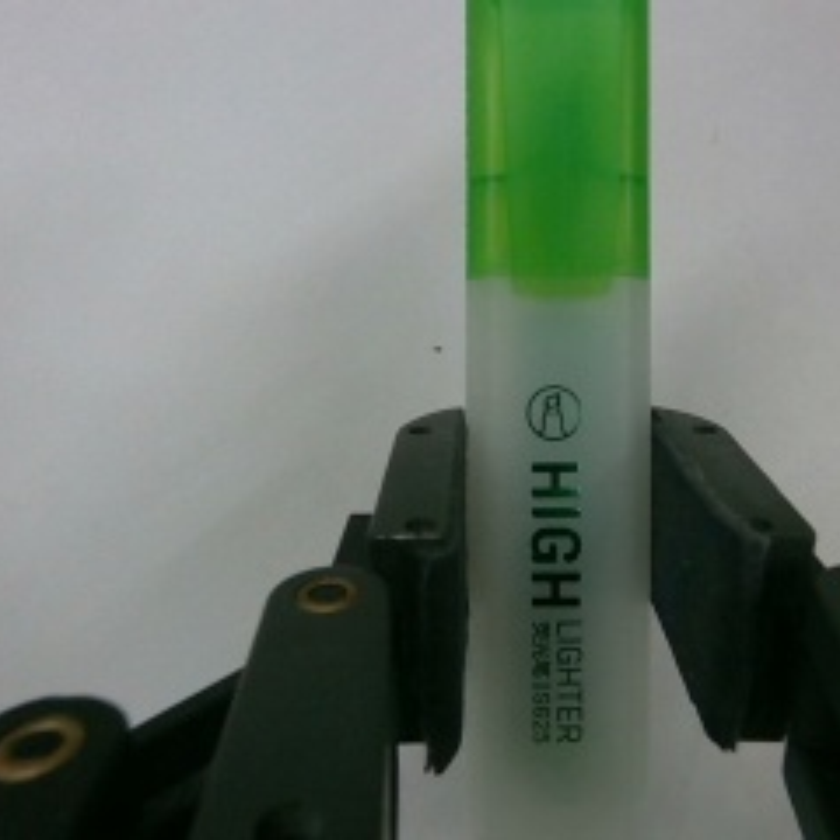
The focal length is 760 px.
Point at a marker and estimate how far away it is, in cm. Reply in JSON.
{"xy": [558, 50], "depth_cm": 8.5}
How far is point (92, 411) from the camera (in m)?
0.170
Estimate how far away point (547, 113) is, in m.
0.085
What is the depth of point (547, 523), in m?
0.088
